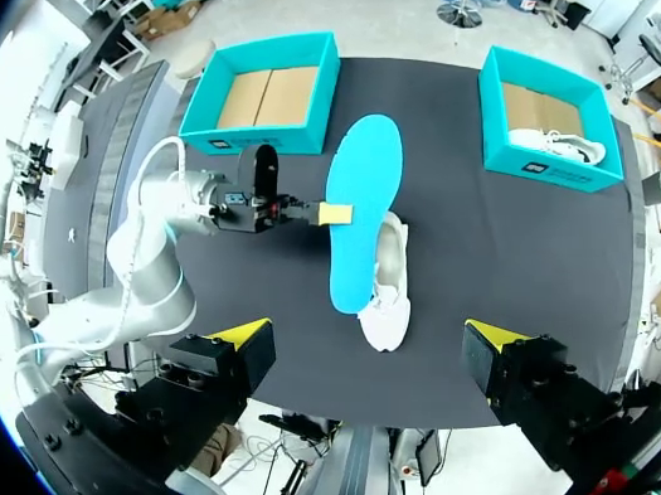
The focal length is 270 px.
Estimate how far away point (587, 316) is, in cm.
51.7
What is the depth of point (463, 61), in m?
1.508
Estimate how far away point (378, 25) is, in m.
1.601
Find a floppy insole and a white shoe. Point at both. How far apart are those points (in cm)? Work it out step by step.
Floppy insole: pixel (365, 173), depth ≈ 31.6 cm
White shoe: pixel (384, 318), depth ≈ 48.7 cm
Offset in the image plane ≈ 24.1 cm
Depth offset = 48.7 - 31.6 = 17.1 cm
Straight-line distance = sqrt(offset in the image plane^2 + depth offset^2) = sqrt(24.1^2 + 17.1^2) = 29.6 cm
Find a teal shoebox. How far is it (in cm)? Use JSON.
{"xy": [510, 68], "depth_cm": 54.8}
